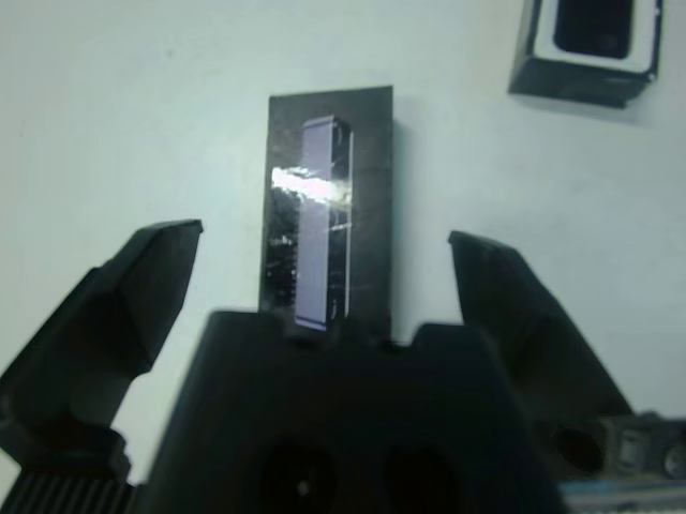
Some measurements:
Would the point at (131, 231) be more than 400 millimetres from the camera in this shot? no
What distance separates the point at (307, 121) from the camera? Reply in plain English. Somewhere near 132 millimetres.
Depth reading at the point at (345, 109)? Reply in plain English. Close to 130 millimetres.
Need depth of the point at (254, 26) from the camera. Reply in plain English. Approximately 175 millimetres.
Which is the more distant of the point at (284, 241) and the point at (127, 222)? Reply in plain English. The point at (127, 222) is the farther one.
